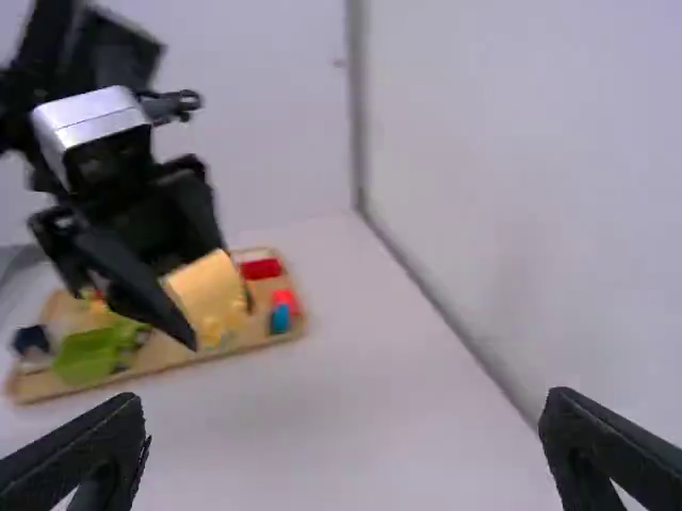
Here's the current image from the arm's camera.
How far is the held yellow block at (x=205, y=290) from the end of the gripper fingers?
143 mm
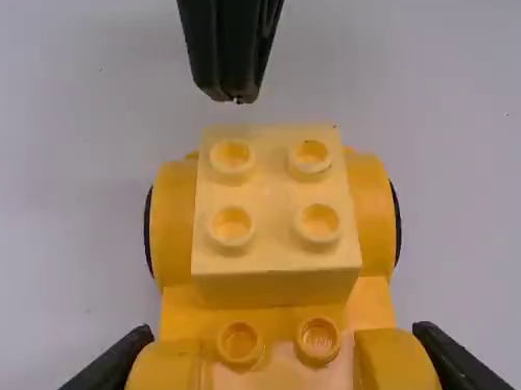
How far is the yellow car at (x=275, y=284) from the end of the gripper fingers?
23 mm
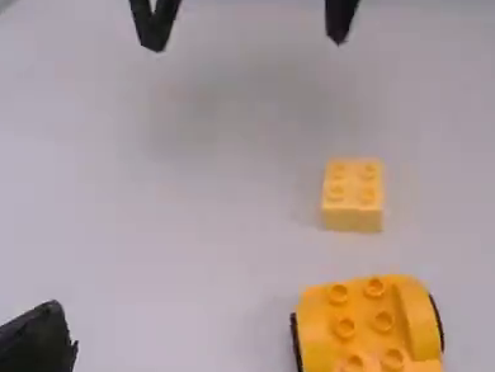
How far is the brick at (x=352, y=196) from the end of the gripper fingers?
167 mm
